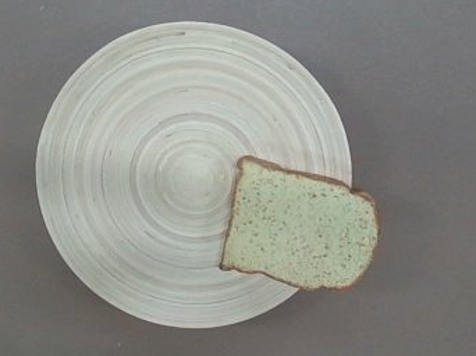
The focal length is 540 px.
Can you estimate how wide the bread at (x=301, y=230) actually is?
13.8 cm
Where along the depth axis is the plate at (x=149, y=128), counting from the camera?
53.0 cm
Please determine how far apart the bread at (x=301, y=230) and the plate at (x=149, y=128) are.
17.7 cm
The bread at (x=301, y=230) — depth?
51.5 cm
